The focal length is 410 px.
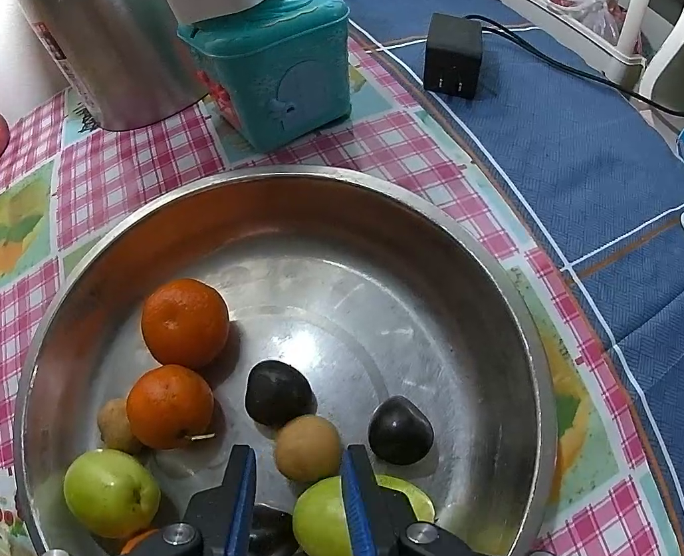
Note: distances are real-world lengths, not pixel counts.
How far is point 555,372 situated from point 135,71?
316mm

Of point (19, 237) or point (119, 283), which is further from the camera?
point (19, 237)

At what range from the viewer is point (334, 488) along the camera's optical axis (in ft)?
0.415

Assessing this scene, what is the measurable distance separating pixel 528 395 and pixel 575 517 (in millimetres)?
69

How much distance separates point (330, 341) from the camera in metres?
0.183

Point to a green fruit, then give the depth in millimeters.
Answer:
(326, 525), 117 millimeters

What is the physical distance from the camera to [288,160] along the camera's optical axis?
240 mm

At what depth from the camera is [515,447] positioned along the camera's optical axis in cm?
13.6

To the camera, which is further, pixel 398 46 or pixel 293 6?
pixel 398 46

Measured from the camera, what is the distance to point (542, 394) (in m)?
0.134

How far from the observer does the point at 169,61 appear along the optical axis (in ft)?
0.807

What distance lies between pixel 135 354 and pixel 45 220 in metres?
0.147

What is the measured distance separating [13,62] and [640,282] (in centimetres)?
56.1

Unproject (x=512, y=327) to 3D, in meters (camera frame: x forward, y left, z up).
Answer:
(0.150, -0.067, -0.017)

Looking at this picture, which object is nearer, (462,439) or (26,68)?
(462,439)

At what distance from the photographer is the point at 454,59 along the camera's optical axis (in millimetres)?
237

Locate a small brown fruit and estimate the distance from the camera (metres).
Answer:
(306, 448), 0.138 metres

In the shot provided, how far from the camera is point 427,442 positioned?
0.144 meters

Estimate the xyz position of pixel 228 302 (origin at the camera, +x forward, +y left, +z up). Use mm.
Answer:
(195, 55, -11)
